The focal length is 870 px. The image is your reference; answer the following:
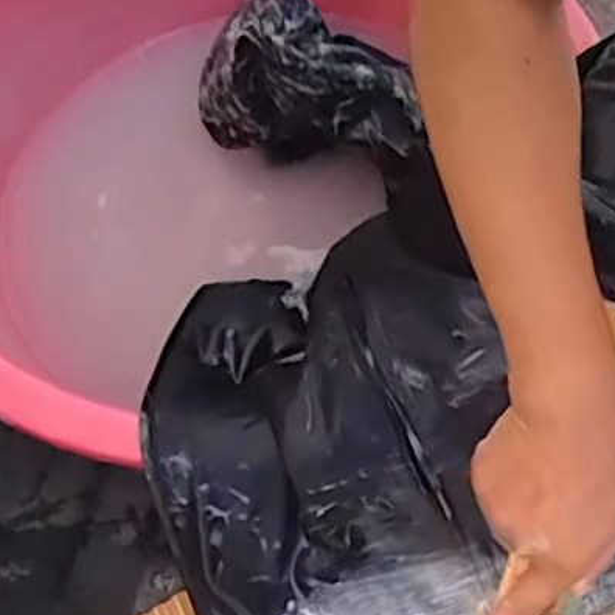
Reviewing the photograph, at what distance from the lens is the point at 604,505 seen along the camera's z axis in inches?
16.16

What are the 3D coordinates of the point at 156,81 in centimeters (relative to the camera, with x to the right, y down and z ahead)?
(-13.2, -20.2, 85.8)

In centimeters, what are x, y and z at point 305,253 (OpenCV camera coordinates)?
(0.0, -4.3, 74.6)

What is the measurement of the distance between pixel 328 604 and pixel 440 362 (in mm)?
165

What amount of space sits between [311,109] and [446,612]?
1.246ft

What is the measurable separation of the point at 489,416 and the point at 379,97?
27.9cm

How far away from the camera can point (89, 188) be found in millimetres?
830

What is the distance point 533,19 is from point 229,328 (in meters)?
0.343

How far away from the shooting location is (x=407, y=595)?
0.496 m

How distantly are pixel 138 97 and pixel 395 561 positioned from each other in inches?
20.92

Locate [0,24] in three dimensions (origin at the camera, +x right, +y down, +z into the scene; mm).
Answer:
(-233, -217, 761)

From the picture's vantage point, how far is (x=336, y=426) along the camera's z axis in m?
0.504

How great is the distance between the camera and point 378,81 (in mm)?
654

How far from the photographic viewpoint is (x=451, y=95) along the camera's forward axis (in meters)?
0.375

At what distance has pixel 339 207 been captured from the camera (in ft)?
2.470

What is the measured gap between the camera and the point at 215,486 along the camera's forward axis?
0.520m

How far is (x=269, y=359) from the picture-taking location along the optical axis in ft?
2.066

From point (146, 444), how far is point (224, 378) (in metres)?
0.090
